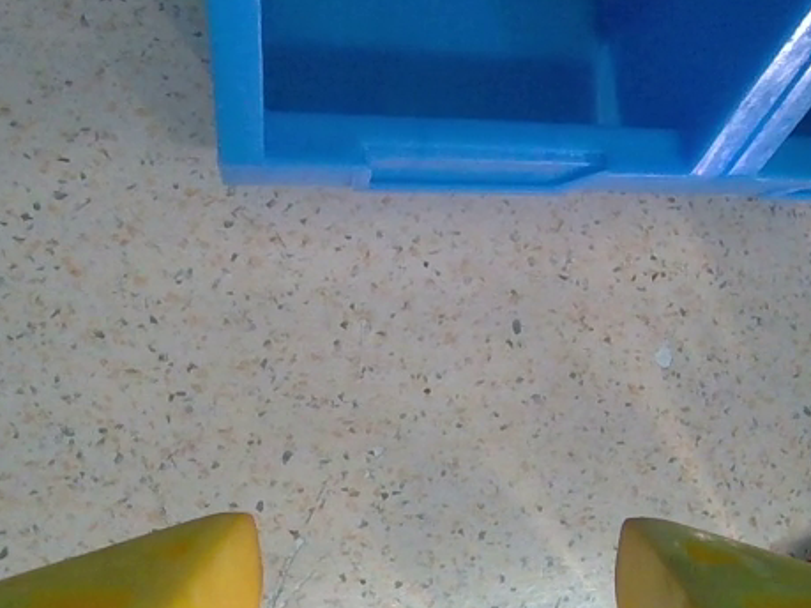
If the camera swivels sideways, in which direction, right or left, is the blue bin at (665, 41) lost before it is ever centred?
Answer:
left
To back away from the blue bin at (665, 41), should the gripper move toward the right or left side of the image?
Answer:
left
